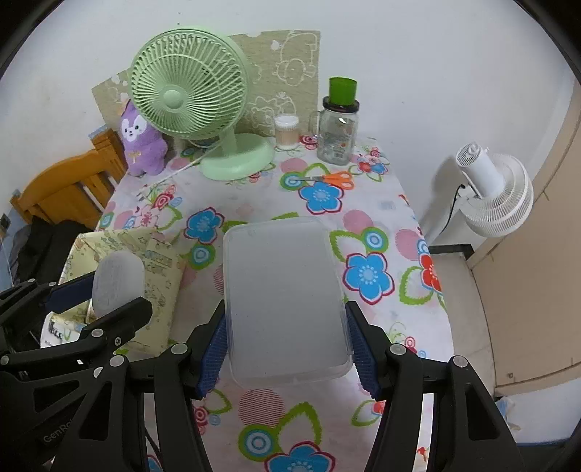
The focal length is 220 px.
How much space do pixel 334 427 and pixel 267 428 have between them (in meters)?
0.082

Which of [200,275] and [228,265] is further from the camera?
[200,275]

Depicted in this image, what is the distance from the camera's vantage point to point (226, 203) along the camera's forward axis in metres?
0.401

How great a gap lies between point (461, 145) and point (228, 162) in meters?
0.721

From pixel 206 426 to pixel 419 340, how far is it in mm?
310

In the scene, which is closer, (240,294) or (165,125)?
(240,294)

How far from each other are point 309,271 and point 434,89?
0.632 meters

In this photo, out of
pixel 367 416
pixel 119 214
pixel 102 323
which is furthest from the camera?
pixel 119 214

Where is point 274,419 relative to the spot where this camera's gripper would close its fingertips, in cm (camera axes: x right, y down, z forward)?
(-1.9, 17.3, 8.6)

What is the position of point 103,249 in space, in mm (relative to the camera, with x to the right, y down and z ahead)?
(-314, 2, 284)

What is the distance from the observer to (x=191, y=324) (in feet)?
0.927

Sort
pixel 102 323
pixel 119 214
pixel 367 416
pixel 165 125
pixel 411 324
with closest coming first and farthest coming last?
1. pixel 102 323
2. pixel 367 416
3. pixel 411 324
4. pixel 165 125
5. pixel 119 214

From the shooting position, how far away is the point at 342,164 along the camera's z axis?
1.479ft

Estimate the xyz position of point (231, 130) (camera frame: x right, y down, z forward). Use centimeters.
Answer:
(-11.8, -24.3, 40.5)

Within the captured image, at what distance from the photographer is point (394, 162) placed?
0.605 meters

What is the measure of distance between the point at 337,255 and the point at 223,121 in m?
0.282

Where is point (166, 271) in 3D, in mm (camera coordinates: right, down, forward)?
(-167, 31, 271)

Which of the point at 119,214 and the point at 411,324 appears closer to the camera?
the point at 411,324

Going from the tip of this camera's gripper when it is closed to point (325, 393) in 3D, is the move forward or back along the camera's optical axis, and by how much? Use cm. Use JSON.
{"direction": "forward", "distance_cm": 10.2}

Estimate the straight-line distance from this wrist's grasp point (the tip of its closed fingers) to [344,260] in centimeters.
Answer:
21.9

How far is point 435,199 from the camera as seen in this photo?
73.9cm

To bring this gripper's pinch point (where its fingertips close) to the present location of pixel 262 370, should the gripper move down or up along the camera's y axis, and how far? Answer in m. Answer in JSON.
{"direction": "down", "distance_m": 0.017}

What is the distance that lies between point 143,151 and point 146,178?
0.080 metres

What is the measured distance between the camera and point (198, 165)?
480 mm

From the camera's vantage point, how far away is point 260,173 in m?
0.445

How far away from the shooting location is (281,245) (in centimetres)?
11.2

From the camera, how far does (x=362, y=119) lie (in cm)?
49.1
